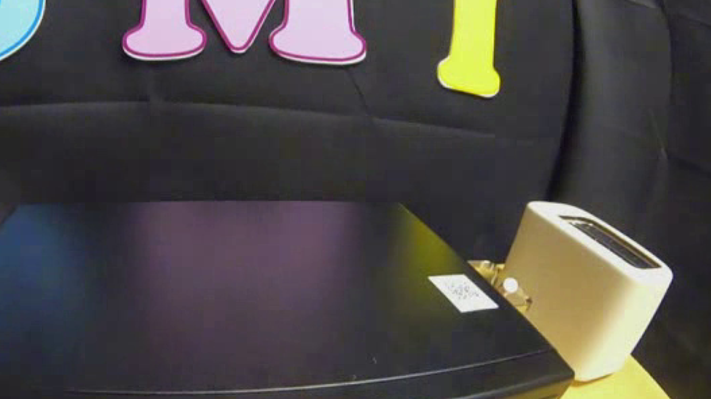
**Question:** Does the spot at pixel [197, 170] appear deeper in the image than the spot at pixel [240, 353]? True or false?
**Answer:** true

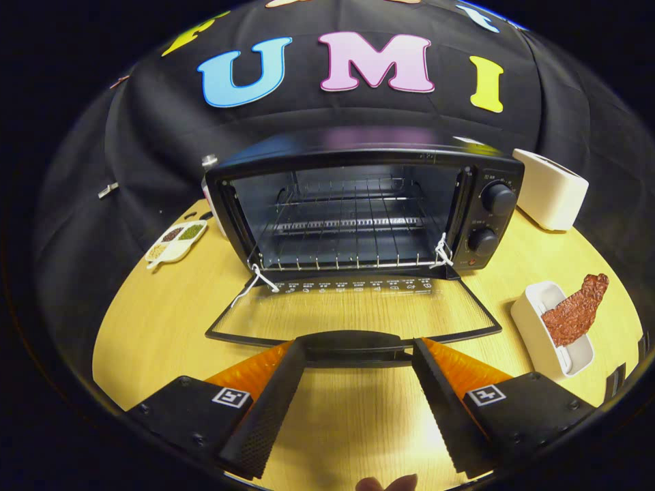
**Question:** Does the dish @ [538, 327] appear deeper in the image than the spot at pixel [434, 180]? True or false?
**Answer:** false

